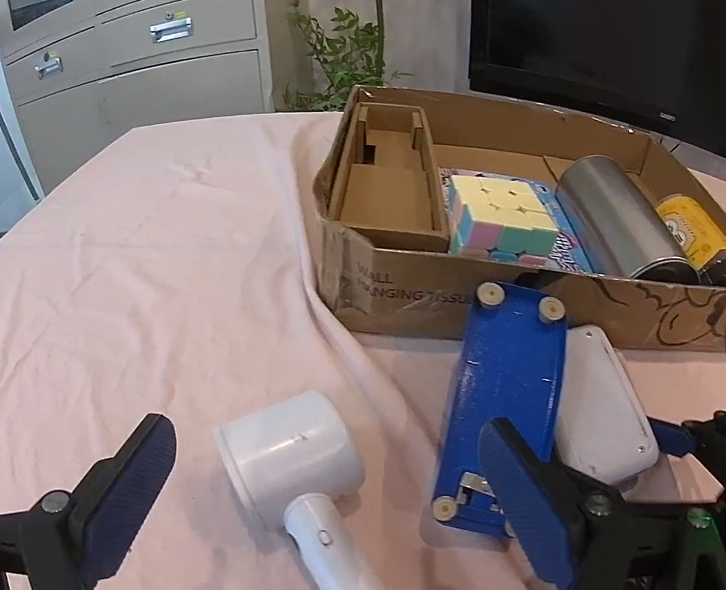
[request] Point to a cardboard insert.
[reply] (388, 186)
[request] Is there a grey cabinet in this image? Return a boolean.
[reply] True
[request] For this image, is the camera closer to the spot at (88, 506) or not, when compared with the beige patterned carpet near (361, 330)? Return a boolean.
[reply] Not in the image
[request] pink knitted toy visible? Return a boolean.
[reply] False
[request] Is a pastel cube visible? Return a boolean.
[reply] True
